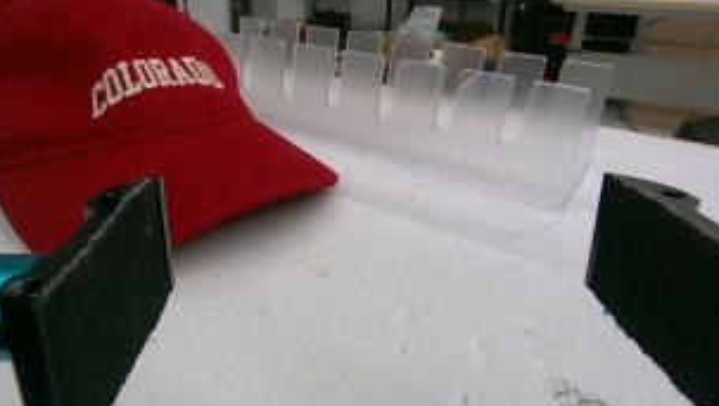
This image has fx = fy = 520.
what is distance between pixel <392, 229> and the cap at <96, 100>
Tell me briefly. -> That's roughly 6.7 inches.
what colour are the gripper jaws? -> The gripper jaws are black.
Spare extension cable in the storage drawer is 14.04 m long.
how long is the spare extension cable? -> 14.04 m
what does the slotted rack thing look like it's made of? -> Clear plastic, likely acrylic
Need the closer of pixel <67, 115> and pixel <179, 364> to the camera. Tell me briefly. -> The nearer one is pixel <179, 364>.
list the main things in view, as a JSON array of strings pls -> ["red baseball cap", "clear slotted rack", "white table", "black gripper jaws"]
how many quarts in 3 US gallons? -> 12 quarts
